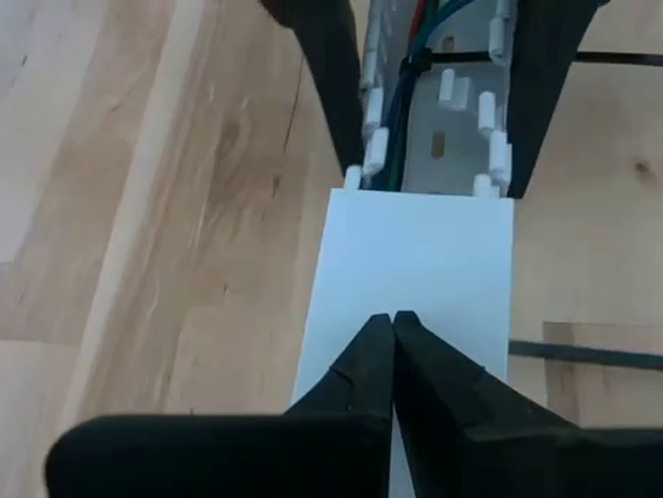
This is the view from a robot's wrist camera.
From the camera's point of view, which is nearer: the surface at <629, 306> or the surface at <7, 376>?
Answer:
The surface at <629, 306>
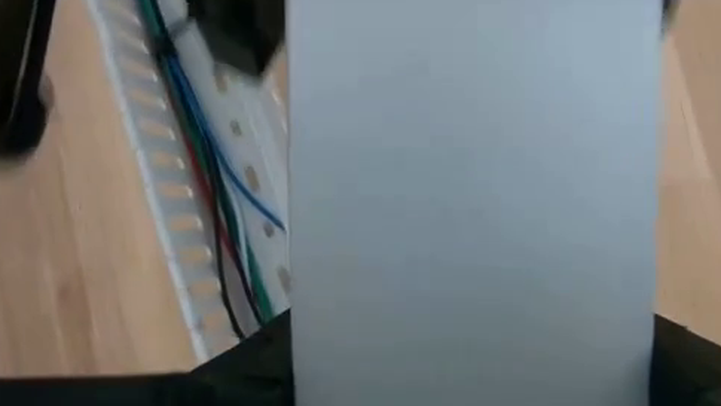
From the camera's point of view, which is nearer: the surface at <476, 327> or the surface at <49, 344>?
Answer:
The surface at <476, 327>
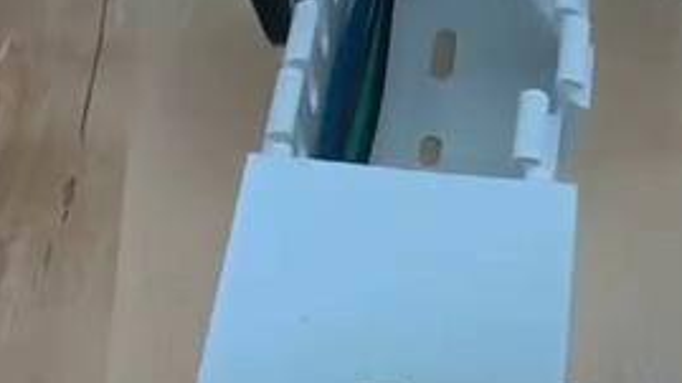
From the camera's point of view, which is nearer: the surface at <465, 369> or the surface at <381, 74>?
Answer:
The surface at <465, 369>
